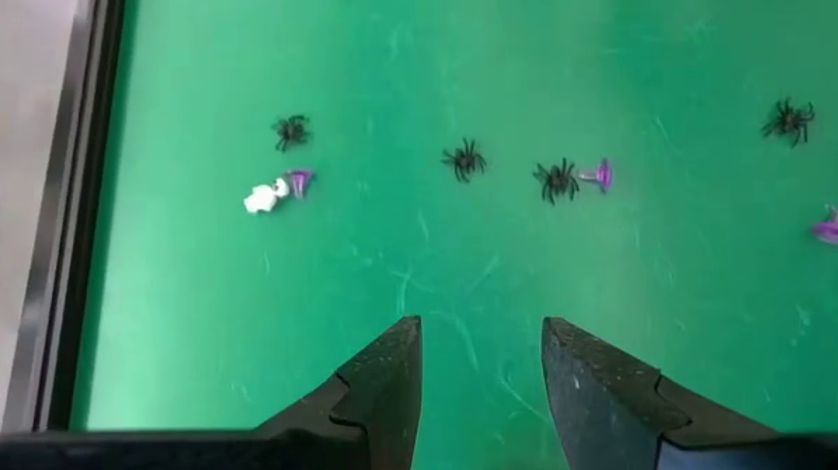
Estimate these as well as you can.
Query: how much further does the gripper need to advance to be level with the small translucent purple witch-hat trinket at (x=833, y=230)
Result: 17.7 cm
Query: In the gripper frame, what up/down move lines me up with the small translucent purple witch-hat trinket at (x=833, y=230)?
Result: down by 2.6 cm
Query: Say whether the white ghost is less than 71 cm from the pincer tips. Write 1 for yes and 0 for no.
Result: 1
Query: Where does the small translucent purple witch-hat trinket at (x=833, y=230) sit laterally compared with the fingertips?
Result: right by 23.6 cm
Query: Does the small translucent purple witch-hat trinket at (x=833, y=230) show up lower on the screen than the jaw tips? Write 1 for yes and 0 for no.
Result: 0
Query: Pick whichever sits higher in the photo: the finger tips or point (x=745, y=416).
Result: the finger tips
